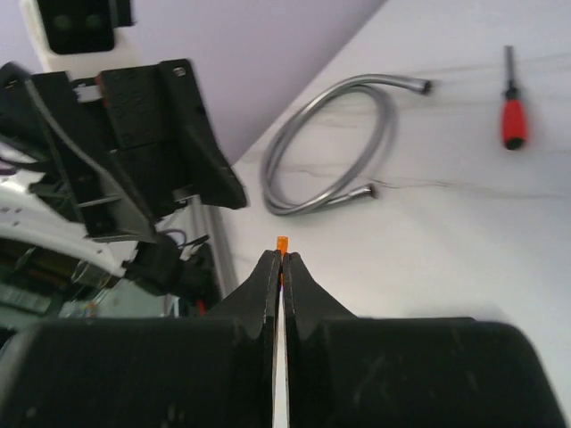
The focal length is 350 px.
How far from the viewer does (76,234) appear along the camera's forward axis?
480 mm

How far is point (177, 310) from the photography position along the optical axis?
65.5 centimetres

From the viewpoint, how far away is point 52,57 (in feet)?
0.64

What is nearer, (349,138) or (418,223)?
(418,223)

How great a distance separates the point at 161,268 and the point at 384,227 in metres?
0.34

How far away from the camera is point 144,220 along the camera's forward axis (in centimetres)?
17.1

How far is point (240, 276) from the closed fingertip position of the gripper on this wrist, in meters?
0.45

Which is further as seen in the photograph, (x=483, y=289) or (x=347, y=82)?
(x=347, y=82)

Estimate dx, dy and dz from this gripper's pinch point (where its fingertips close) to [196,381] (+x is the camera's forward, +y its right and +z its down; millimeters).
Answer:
(-111, -4, 0)

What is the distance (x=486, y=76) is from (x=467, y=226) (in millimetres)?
211

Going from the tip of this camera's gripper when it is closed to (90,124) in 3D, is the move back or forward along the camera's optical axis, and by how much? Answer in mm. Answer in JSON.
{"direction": "forward", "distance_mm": 37}

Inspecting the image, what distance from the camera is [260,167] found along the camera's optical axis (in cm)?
71.8

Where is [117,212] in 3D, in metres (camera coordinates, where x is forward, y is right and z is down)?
(0.193, -0.095, -0.002)

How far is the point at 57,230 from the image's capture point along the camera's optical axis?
471 mm

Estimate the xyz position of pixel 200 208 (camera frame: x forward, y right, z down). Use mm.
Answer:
(771, -193, -18)

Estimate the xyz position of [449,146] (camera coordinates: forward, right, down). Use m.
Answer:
(0.420, 0.194, -0.084)

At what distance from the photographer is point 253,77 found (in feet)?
2.43

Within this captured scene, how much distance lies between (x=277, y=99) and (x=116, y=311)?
63.6 cm

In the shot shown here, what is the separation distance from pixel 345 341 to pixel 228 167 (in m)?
0.18

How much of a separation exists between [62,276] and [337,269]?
12.561 feet

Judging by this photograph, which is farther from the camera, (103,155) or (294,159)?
(294,159)

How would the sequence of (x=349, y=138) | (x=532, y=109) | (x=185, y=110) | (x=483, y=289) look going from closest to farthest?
(x=185, y=110), (x=483, y=289), (x=532, y=109), (x=349, y=138)

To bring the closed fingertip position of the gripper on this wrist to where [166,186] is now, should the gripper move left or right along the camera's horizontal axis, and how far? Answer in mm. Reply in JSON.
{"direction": "left", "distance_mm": 75}

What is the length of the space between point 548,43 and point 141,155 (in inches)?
17.85

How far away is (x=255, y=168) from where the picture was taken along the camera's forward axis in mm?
738

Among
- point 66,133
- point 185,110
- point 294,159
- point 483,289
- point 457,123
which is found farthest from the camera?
point 294,159

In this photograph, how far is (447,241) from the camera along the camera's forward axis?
36.2cm
